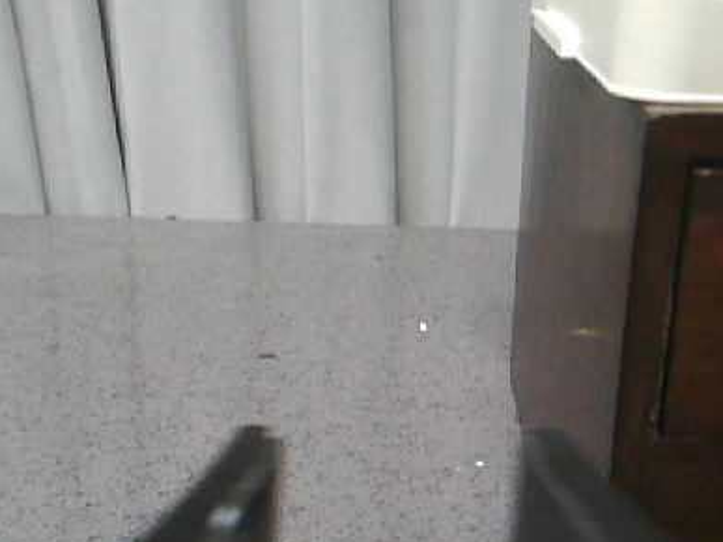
Query: Check which of pixel [273, 481] and pixel [30, 318] is farther from the camera.
Result: pixel [30, 318]
Query: Check which of pixel [284, 339] and pixel [268, 509] is farther from the camera.
Result: pixel [284, 339]
Query: Check which of pixel [135, 210] and pixel [565, 111] is farther from the camera.
Result: pixel [135, 210]
Query: If I'm looking through this camera, how far away is pixel [396, 107]? Measure in cm.
Result: 78.6 cm
